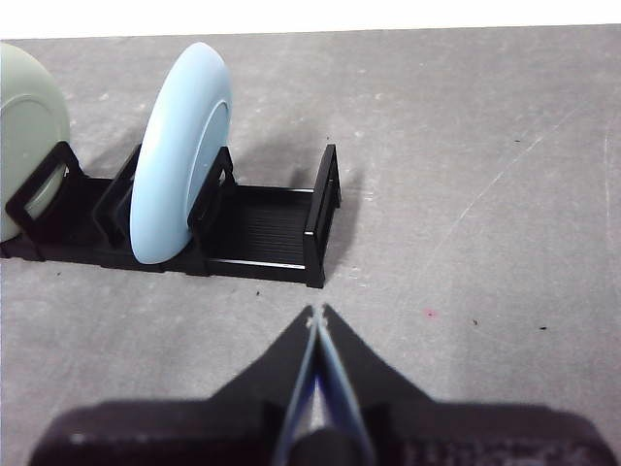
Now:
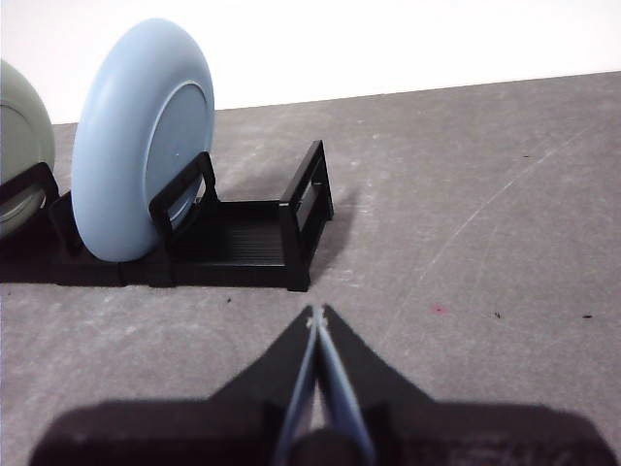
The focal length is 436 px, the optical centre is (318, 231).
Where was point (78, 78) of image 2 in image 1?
out of view
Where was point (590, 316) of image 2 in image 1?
[545, 327]
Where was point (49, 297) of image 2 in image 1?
[97, 280]
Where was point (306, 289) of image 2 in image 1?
[322, 286]
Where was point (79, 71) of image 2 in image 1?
out of view
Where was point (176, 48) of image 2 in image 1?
[206, 83]
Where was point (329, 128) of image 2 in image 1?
[331, 79]
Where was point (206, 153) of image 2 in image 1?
[224, 147]
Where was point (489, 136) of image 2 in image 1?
[486, 109]
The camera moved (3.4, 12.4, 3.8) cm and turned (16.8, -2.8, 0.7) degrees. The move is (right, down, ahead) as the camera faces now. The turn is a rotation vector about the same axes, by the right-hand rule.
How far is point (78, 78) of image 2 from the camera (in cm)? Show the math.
Match in image 1: out of view, so can't triangulate
Depth by eye ~ 86.6 cm
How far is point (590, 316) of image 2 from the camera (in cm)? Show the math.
Match in image 1: (545, 327)
Lens distortion: small
Corrected for the turn = (545, 327) rotated by (-16.8, 2.8, -0.7) degrees = (605, 477)
Parallax in y = 477 - 316 = 161 px
Pixels from centre = 477 - 231 = 246 px
Depth = (focal length * move down - pixels from centre * move ahead) / parallax = (436 * 12.4 - 246 * 3.8) / 161 = (5406.4 - 934.8) / 161 = 4471.6 / 161 = 27.8 cm
